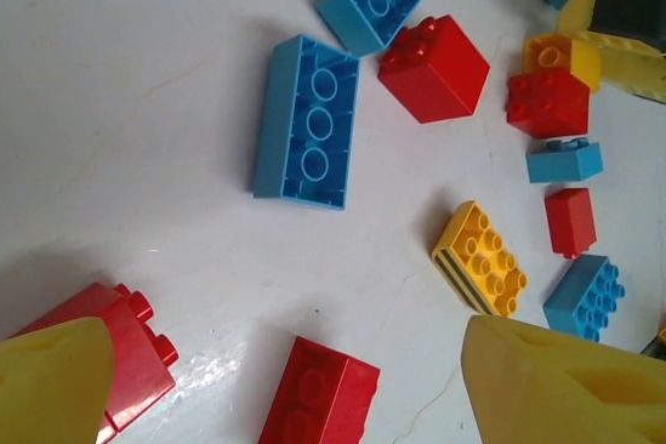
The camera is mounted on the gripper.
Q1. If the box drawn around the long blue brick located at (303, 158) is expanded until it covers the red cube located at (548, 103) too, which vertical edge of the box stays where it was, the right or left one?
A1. left

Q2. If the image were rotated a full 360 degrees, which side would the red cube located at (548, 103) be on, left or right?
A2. right

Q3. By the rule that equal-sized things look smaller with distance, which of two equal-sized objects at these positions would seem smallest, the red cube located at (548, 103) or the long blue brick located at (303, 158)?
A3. the red cube

